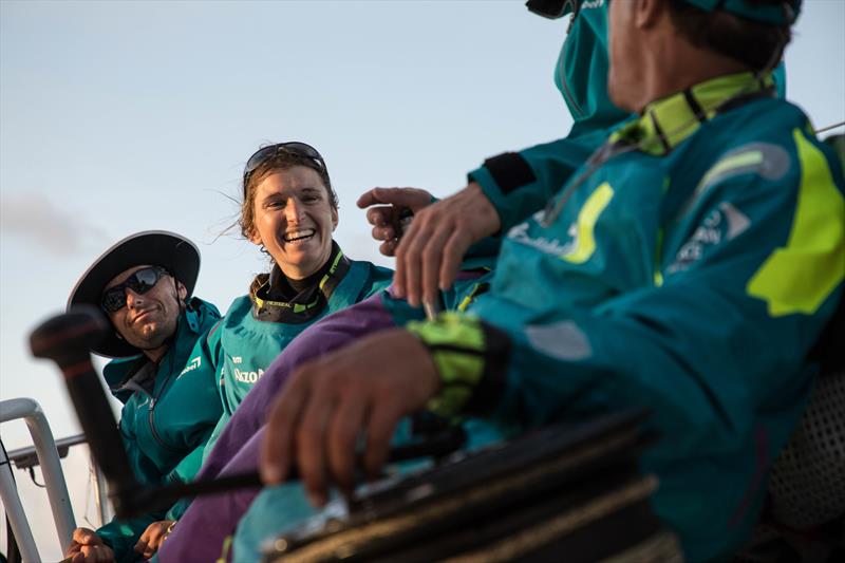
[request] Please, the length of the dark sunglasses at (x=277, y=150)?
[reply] 0.14 metres
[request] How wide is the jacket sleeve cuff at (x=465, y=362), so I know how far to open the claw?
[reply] 0.11 metres
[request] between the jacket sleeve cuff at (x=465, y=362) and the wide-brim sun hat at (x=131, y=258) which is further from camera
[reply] the wide-brim sun hat
